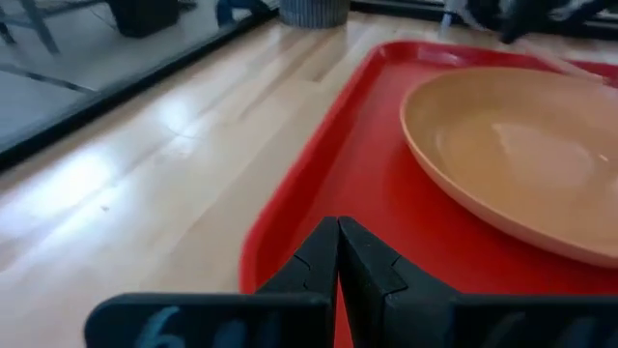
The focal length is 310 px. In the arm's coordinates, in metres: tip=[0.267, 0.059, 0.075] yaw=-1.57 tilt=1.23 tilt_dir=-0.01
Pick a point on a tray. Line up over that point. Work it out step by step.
Tray: at (354, 177)
Going straight down, the gripper lands at: (330, 337)
Error right in the picture ≈ 0.026 m
Error up in the picture ≈ 0.123 m
Picture right, in the arm's axes = (cos(yaw), sin(yaw)) = (cos(-1.57), sin(-1.57)) = (0.001, -1.000)
Picture up, in the arm's axes = (-sin(yaw), cos(yaw)) = (1.000, 0.001)
Move = error right · picture right + error up · picture up = 0.026 · (0.001, -1.000) + 0.123 · (1.000, 0.001) = (0.123, -0.026) m
New position = tip + move = (0.267, 0.059) + (0.123, -0.026) = (0.390, 0.033) m
Length of the move = √(0.123² + (-0.026)²) = 0.126 m
Lined up before moving (within 0.02 m)? 0.126 ≥ 0.02, so no
